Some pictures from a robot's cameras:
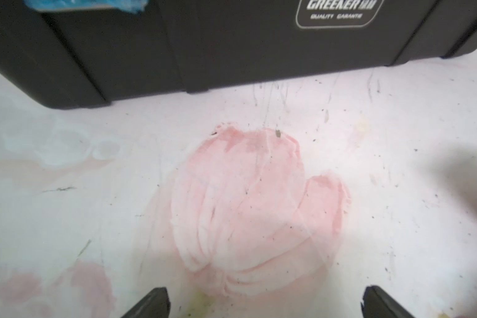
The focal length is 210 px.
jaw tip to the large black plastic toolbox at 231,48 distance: 13.8 cm
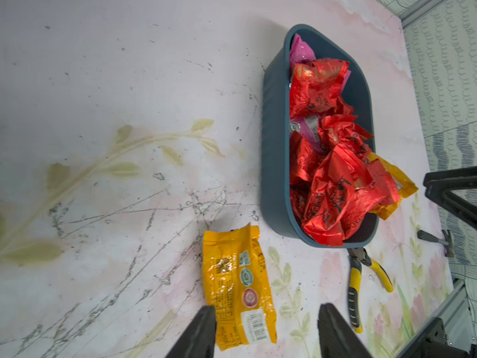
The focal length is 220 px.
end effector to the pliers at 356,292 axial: 16.8 cm
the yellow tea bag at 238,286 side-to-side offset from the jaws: 2.5 cm to the left
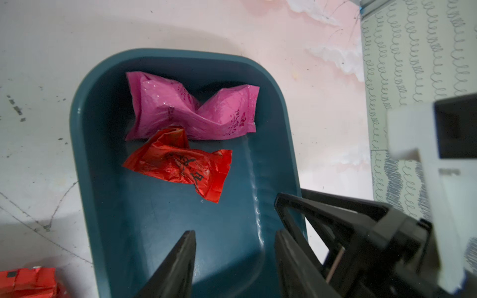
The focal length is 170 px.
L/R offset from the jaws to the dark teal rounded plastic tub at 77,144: 9.0 cm to the left
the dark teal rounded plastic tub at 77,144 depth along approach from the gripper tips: 2.3 cm
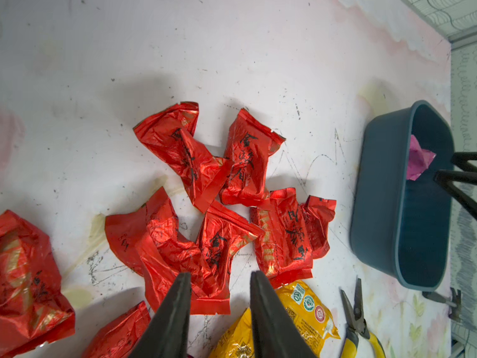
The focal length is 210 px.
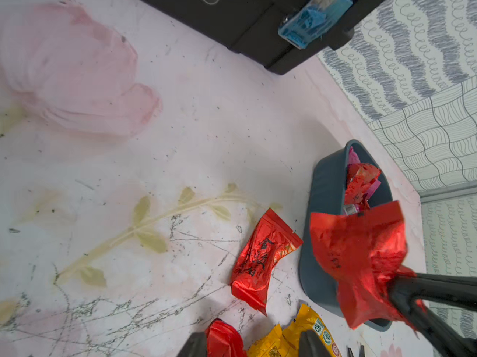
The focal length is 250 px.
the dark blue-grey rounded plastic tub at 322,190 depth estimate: 36.0 cm
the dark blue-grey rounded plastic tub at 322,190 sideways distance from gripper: 10.2 cm to the right
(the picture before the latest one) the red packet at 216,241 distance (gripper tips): 10.3 cm
